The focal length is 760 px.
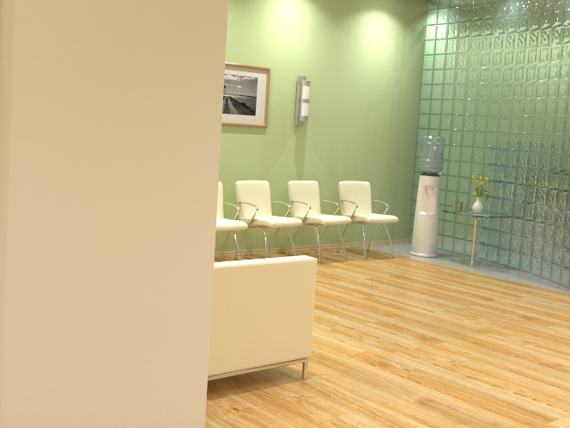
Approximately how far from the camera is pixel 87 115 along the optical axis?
3044mm

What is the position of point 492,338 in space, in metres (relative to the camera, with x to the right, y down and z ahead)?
(1.58, 0.95, 5.88)

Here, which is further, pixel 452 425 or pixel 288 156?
pixel 288 156

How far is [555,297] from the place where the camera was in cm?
757

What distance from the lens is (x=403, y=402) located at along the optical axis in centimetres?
435

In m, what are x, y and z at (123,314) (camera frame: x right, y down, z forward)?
(-0.70, 0.43, 3.27)

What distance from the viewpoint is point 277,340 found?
4428 millimetres

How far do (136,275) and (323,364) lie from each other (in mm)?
2006

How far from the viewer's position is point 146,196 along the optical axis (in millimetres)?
3267

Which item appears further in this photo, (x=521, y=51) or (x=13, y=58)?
(x=521, y=51)

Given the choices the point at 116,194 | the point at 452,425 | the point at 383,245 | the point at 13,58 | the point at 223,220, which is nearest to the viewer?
the point at 13,58

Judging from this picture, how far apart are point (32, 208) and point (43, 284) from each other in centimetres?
31

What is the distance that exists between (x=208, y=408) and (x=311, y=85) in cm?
580

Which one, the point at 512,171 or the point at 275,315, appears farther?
the point at 512,171

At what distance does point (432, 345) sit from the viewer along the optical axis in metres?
5.55

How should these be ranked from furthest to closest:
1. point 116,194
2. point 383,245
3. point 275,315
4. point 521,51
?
point 383,245 > point 521,51 > point 275,315 > point 116,194

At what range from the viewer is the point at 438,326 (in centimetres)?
614

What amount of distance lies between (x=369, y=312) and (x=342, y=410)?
7.64 feet

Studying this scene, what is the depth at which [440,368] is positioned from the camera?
5034 mm

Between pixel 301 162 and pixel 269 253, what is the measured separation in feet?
3.89

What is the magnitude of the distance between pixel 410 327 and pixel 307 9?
178 inches

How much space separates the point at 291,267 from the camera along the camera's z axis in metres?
4.43

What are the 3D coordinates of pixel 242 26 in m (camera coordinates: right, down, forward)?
(-0.47, -2.09, 8.43)
